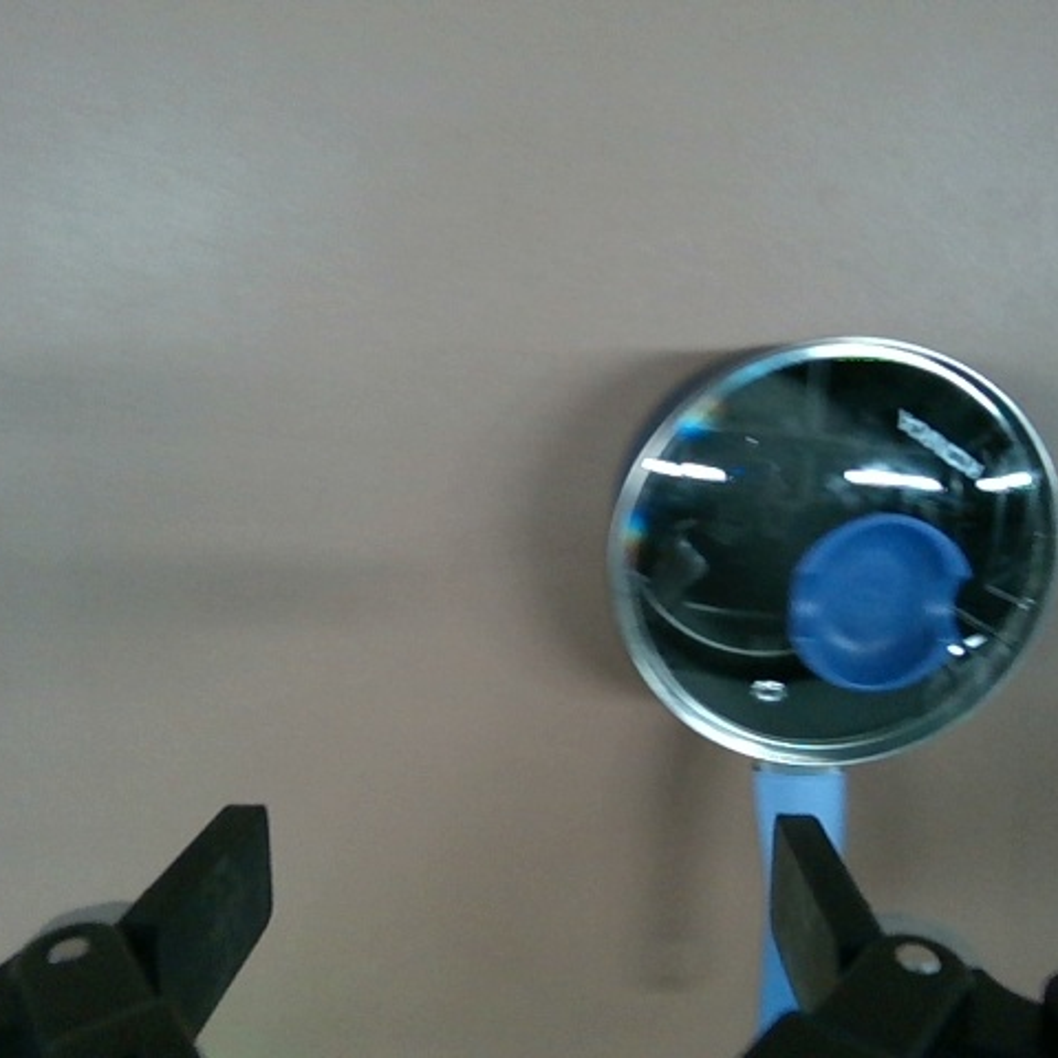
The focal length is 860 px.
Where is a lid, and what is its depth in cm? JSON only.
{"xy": [836, 541], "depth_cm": 27.7}
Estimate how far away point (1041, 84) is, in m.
0.359
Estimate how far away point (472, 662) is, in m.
0.426
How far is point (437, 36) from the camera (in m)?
0.353
